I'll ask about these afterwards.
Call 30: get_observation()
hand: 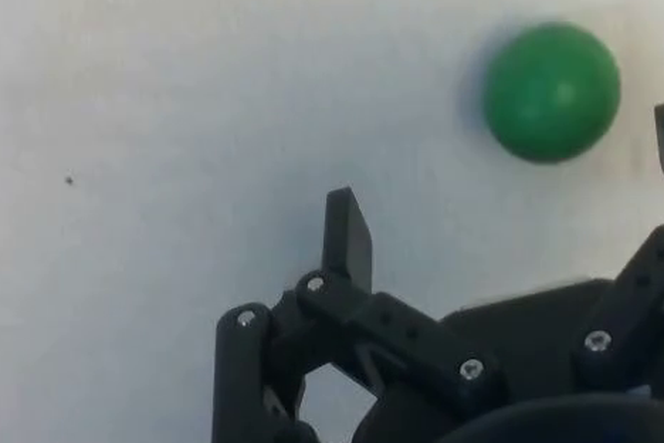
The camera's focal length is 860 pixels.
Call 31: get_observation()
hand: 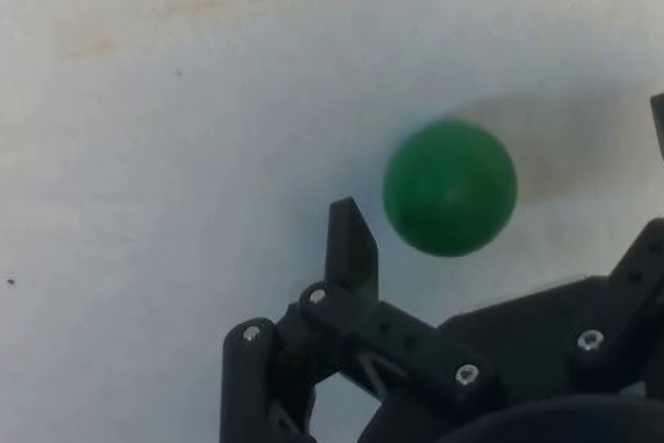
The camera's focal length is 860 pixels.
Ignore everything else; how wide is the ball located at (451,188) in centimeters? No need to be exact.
4 centimeters

